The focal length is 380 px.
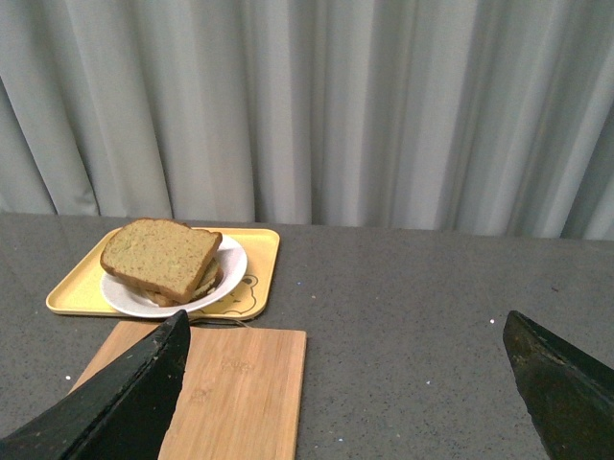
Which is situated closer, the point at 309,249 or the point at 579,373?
the point at 579,373

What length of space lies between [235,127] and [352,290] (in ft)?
1.112

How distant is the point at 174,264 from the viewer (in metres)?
0.504

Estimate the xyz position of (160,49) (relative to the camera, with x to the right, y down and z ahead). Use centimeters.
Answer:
(-23.3, -29.5, 60.2)

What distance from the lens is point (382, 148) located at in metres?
0.682

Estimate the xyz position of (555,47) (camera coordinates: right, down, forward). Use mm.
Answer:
(363, -274, 553)

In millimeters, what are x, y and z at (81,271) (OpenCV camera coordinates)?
(-356, 58, 596)

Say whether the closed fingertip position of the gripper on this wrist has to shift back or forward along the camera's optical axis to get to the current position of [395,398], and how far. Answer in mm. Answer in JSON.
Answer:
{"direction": "forward", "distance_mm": 304}

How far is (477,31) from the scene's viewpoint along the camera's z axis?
0.555m

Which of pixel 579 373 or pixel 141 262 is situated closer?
pixel 579 373

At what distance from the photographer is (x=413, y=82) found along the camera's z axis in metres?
0.626

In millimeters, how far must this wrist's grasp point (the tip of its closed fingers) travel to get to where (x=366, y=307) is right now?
442

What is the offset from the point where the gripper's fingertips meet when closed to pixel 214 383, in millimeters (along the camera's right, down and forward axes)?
(-106, 136, 303)

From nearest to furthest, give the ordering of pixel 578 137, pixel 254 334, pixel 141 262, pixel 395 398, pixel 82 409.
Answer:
1. pixel 82 409
2. pixel 395 398
3. pixel 254 334
4. pixel 141 262
5. pixel 578 137

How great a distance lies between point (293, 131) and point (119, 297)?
372mm

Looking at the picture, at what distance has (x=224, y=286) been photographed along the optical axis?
1.718 ft

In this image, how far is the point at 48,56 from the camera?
2.017ft

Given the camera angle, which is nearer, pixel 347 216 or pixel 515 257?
pixel 515 257

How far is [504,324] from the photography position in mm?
500

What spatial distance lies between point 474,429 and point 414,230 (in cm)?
40.2

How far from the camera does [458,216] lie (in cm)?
74.1

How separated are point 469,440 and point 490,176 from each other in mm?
468

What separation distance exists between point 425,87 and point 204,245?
42.6 cm

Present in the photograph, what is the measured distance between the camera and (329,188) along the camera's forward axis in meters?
0.732

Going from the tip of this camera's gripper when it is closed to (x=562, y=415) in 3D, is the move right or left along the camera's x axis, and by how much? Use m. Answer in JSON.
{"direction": "right", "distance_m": 0.046}

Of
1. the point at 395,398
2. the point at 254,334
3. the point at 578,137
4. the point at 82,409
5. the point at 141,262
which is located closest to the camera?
the point at 82,409

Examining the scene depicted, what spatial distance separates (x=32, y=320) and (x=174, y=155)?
343 millimetres
